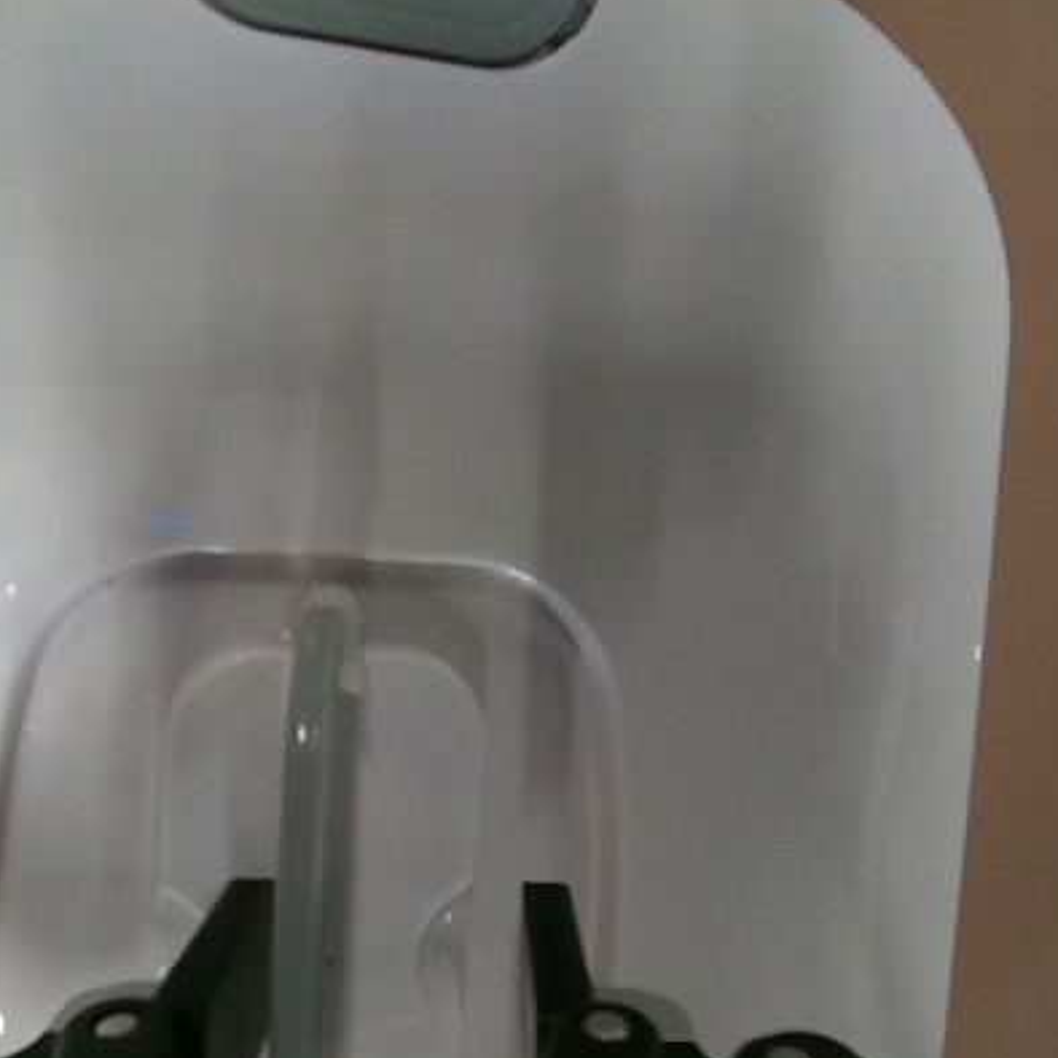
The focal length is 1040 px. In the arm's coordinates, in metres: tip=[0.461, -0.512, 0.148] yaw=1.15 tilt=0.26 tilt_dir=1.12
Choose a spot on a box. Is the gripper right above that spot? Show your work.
Box: at (669, 379)
Spot straight below the gripper: (382, 914)
Gap right in the image ~ 0.043 m
Gap up in the image ~ 0.087 m
Image right, in the arm's axes = (cos(yaw), sin(yaw)) = (cos(1.15), sin(1.15)) = (0.408, 0.913)
Image up, in the arm's axes = (-sin(yaw), cos(yaw)) = (-0.913, 0.408)
Move = gap right * image right + gap up * image up = 0.043 * (0.408, 0.913) + 0.087 * (-0.913, 0.408) = (-0.062, 0.075) m
Target = tip + move = (0.461, -0.512) + (-0.062, 0.075) = (0.399, -0.437) m
Length of the move = sqrt((-0.062)**2 + 0.075**2) = 0.097 m
Lined up (within 0.02 m)? 0.097 >= 0.02, so no
